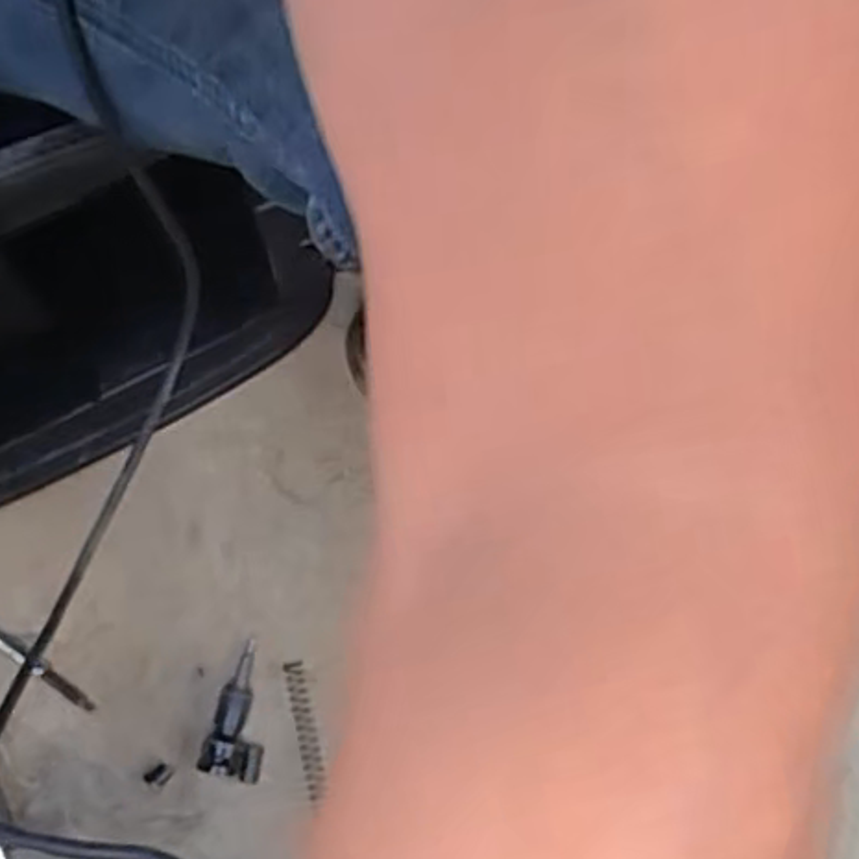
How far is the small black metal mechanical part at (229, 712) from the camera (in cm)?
60.8
